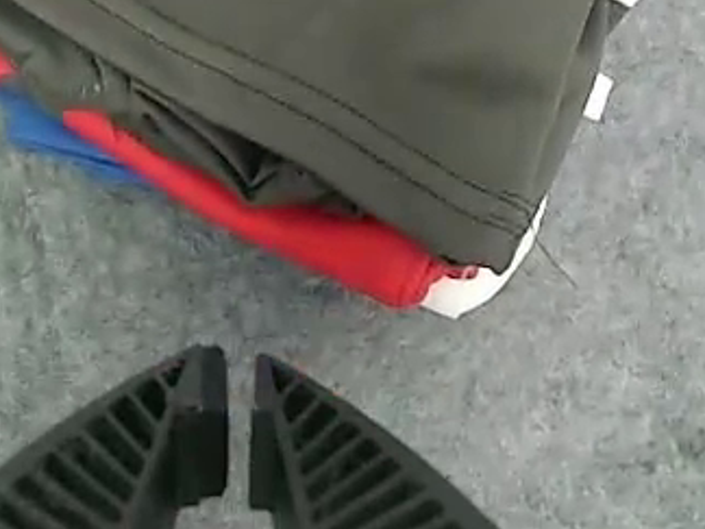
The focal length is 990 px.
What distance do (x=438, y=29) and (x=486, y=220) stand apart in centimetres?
4.6

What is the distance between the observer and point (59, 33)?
0.742 ft

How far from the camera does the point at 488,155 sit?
23.3 cm

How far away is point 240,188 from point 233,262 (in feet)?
0.158

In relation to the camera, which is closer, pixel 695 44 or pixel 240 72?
pixel 240 72

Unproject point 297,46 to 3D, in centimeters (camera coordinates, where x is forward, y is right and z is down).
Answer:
(22.9, -1.3, -5.1)

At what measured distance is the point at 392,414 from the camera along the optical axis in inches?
11.63

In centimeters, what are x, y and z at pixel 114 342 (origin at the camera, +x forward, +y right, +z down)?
(27.1, -6.6, 2.2)

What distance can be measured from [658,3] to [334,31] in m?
0.158

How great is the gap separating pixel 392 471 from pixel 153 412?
1.38 inches

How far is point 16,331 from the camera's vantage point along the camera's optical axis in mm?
263

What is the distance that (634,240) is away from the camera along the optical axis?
0.329 m

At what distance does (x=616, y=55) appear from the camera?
1.096ft

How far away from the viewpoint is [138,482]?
0.108 metres

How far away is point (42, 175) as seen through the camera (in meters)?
0.270

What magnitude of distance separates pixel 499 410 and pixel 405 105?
0.116 metres

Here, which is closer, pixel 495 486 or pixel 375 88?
pixel 375 88

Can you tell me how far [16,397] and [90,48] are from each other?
98 mm

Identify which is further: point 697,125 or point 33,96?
point 697,125

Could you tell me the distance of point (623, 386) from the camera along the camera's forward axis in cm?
32.2

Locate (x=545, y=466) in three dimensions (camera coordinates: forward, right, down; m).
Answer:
(0.310, 0.058, 0.061)
